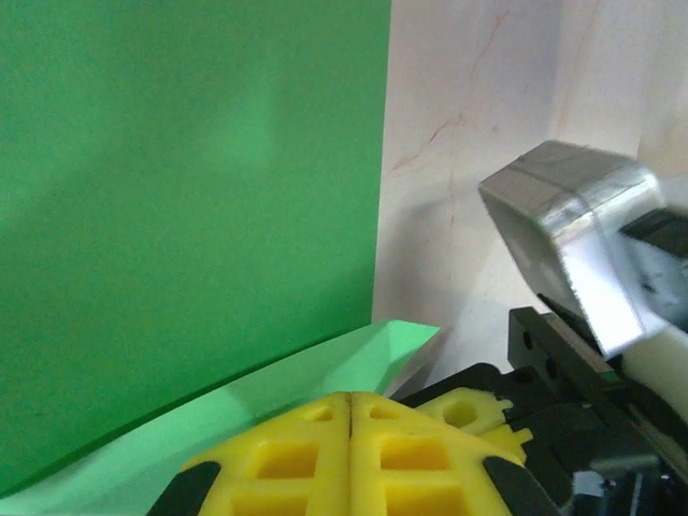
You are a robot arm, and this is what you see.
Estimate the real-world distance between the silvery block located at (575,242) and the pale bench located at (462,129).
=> 81 millimeters.
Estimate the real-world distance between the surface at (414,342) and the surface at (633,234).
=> 55 millimeters.
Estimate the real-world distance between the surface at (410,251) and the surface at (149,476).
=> 94 millimeters.
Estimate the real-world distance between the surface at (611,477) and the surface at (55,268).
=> 117 millimeters.
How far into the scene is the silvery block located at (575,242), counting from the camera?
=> 82 millimeters.
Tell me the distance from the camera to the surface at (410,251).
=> 138 millimeters.
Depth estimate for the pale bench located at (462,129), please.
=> 150 millimeters.
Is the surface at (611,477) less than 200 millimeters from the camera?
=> Yes.
